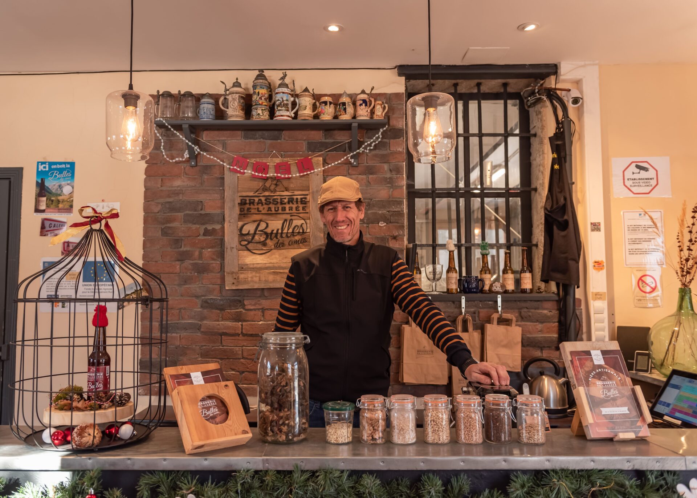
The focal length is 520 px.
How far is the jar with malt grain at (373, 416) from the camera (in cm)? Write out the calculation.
Edge pixels: (370, 394), (374, 443)
True size: about 12.9 cm
Apparent size = sqrt((374 - 370)^2 + (443 - 394)^2) = 49 px
Distance from the camera = focal length * true size / apparent size = 520 * 12.9 / 49 = 136.9 cm
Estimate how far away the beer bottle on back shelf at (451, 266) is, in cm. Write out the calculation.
Edge pixels: (452, 239), (452, 293)
True size: about 33.9 cm
Apparent size = 293 - 239 = 54 px
Distance from the camera = focal length * true size / apparent size = 520 * 33.9 / 54 = 326.4 cm
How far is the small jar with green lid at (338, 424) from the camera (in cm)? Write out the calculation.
Edge pixels: (338, 400), (338, 443)
True size: about 11.2 cm
Apparent size = 443 - 400 = 43 px
Distance from the camera = focal length * true size / apparent size = 520 * 11.2 / 43 = 135.4 cm
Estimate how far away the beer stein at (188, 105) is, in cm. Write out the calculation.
Edge pixels: (187, 91), (187, 120)
True size: about 17.6 cm
Apparent size = 120 - 91 = 29 px
Distance from the camera = focal length * true size / apparent size = 520 * 17.6 / 29 = 315.6 cm
